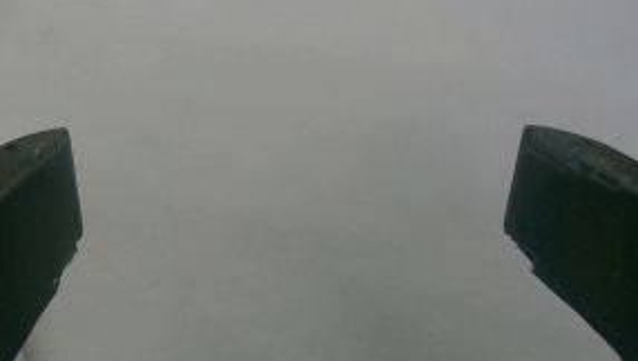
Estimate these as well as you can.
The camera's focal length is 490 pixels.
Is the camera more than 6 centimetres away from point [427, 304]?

yes

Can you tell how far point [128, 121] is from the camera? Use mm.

around 152 millimetres

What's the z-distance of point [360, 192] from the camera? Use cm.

around 14.9 centimetres

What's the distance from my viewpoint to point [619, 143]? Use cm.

around 16.4 centimetres

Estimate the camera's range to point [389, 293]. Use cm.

around 13.6 centimetres

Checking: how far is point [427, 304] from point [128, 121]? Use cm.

around 10.6 centimetres

